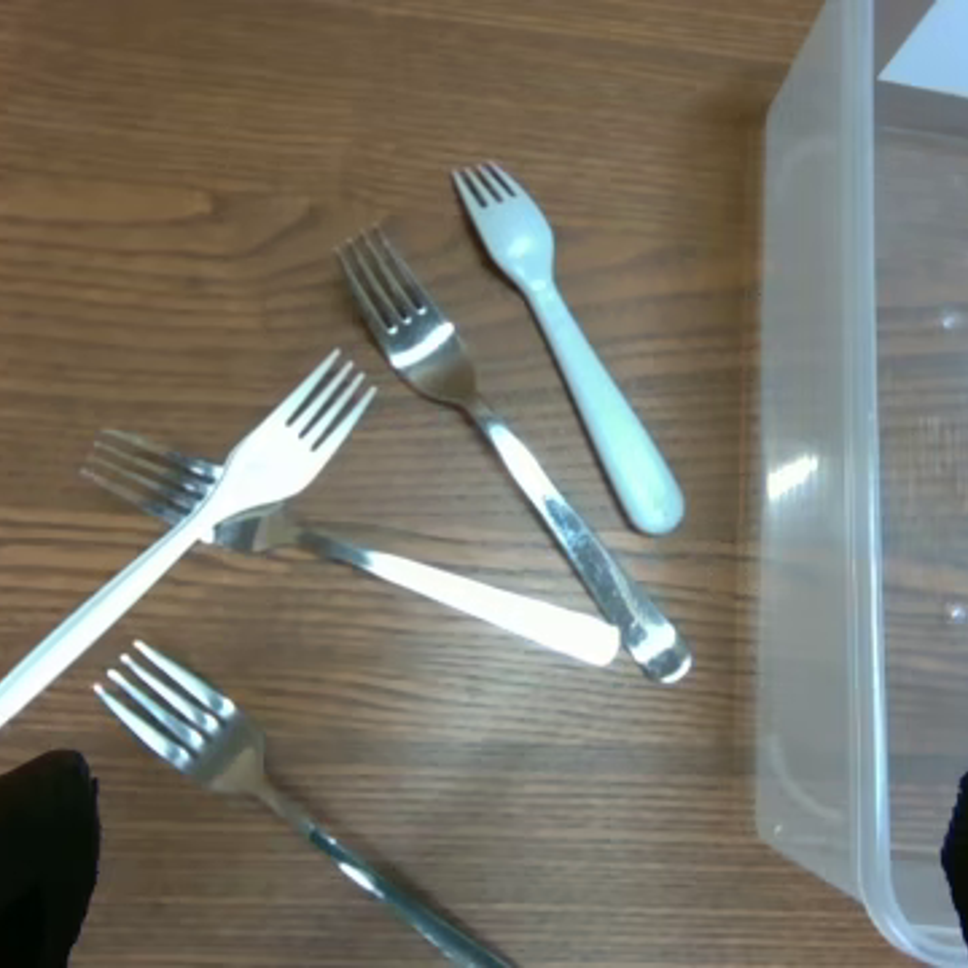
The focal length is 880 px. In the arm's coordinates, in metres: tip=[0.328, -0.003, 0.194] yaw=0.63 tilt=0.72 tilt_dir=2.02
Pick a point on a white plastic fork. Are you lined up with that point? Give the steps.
White plastic fork: at (504, 213)
Going straight down, the gripper lands at: (429, 734)
Gap right in the picture ≈ 0.021 m
Gap up in the picture ≈ 0.189 m
Picture right, in the arm's axes = (cos(yaw), sin(yaw)) = (cos(0.63), sin(0.63)) = (0.808, 0.589)
Picture up, in the arm's axes = (-sin(yaw), cos(yaw)) = (-0.589, 0.808)
Move = gap right · picture right + gap up · picture up = 0.021 · (0.808, 0.589) + 0.189 · (-0.589, 0.808) = (-0.094, 0.165) m
Target = tip + move = (0.328, -0.003) + (-0.094, 0.165) = (0.234, 0.162) m
Length of the move = √((-0.094)² + 0.165²) = 0.190 m
Lined up (within 0.02 m)? 0.190 ≥ 0.02, so no
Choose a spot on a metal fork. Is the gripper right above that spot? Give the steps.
Metal fork: at (412, 332)
Going straight down, the gripper lands at: (429, 734)
Gap right in the picture ≈ -0.011 m
Gap up in the picture ≈ 0.139 m
Picture right, in the arm's axes = (cos(yaw), sin(yaw)) = (cos(0.63), sin(0.63)) = (0.808, 0.589)
Picture up, in the arm's axes = (-sin(yaw), cos(yaw)) = (-0.589, 0.808)
Move = gap right · picture right + gap up · picture up = -0.011 · (0.808, 0.589) + 0.139 · (-0.589, 0.808) = (-0.091, 0.106) m
Target = tip + move = (0.328, -0.003) + (-0.091, 0.106) = (0.237, 0.103) m
Length of the move = √((-0.091)² + 0.106²) = 0.140 m
Lined up (within 0.02 m)? 0.140 ≥ 0.02, so no
